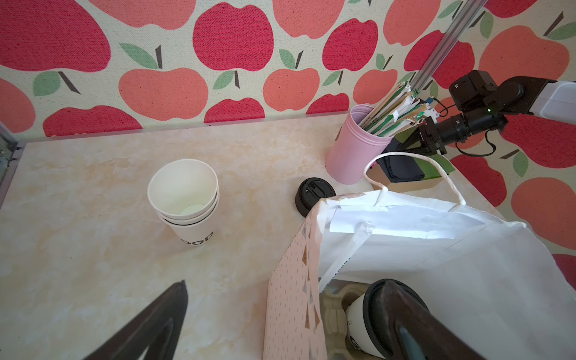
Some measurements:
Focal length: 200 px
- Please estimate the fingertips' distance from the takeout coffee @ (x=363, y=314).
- about 8.9 in
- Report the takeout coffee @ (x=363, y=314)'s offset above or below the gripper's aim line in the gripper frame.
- 6.9 in down
